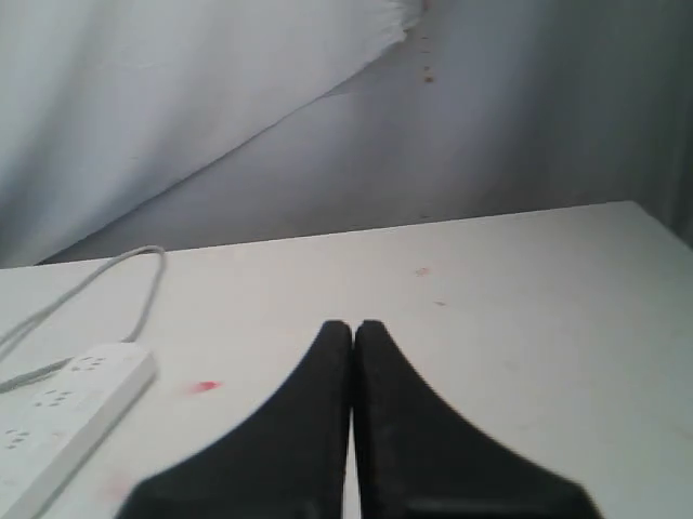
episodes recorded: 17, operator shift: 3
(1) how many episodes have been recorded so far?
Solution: 17 episodes have been recorded so far.
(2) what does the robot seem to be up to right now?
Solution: no clear task is under way, as the gripper is just over a mostly bare white table with nothing in its grasp.
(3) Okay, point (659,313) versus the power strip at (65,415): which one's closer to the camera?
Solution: The power strip at (65,415)
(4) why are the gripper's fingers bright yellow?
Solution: they aren't yellow, the gripper's fingers are black.
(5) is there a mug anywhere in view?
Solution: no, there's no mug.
